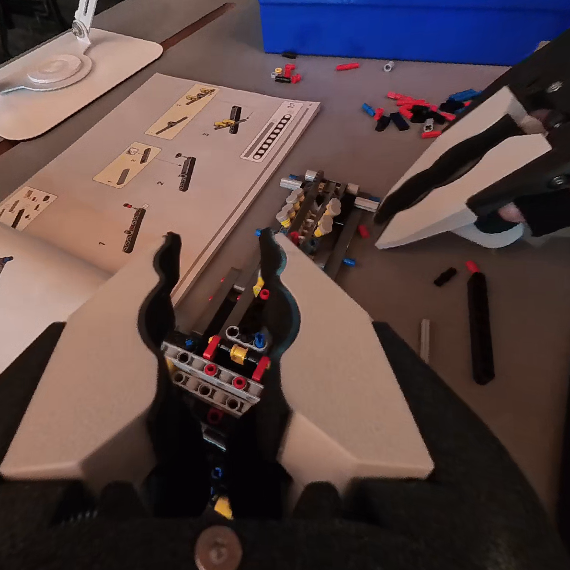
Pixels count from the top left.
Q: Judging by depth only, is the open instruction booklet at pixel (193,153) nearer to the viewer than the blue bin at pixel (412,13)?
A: yep
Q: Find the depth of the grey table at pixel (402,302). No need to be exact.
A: 0.25 m, roughly.
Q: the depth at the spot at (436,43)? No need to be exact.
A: It's roughly 0.41 m from the lens.
